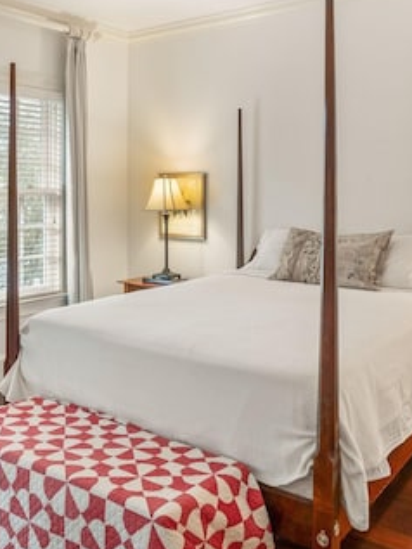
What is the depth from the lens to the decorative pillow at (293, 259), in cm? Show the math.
Edges: (296, 227), (296, 282)
True size parallel to the image plane ≈ 31.3 cm
Size in pixels = 282 − 227 = 55 px
Focal length ≈ 620 px
Distance = focal length × true size ÷ size in pixels = 620 × 31.3 ÷ 55 = 352.8 cm
